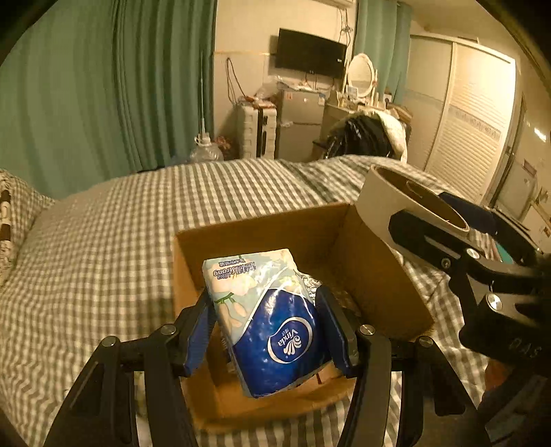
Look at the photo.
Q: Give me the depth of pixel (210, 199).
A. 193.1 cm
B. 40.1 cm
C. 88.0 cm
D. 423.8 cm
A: B. 40.1 cm
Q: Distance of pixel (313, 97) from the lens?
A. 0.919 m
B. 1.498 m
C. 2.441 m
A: B. 1.498 m
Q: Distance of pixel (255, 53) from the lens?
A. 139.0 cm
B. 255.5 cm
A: A. 139.0 cm
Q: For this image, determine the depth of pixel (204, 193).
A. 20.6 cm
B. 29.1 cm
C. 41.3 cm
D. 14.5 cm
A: C. 41.3 cm
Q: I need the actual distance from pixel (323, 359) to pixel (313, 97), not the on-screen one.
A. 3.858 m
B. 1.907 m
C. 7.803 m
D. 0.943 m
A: B. 1.907 m
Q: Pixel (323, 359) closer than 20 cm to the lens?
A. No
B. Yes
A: B. Yes
